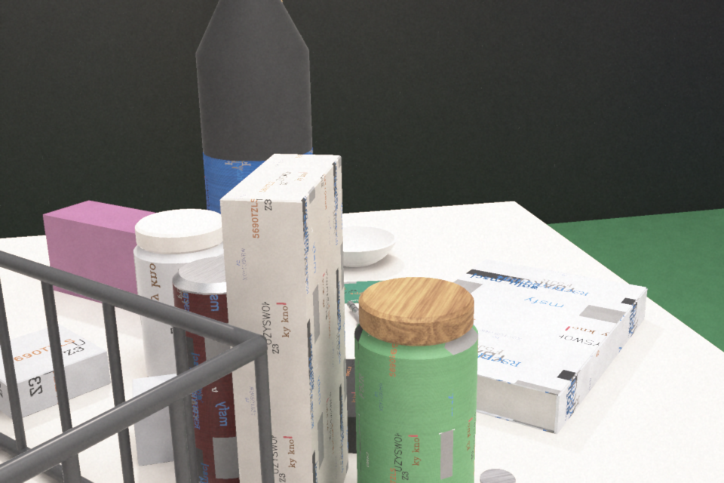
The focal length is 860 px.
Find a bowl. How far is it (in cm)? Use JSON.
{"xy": [366, 241], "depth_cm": 92.1}
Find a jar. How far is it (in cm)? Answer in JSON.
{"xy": [415, 383], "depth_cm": 41.5}
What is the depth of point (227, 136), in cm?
65.1
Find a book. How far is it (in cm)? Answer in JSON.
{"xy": [545, 338], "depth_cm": 63.9}
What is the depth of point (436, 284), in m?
0.450
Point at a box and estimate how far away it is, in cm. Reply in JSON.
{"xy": [39, 370], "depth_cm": 60.5}
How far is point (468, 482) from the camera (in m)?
0.450
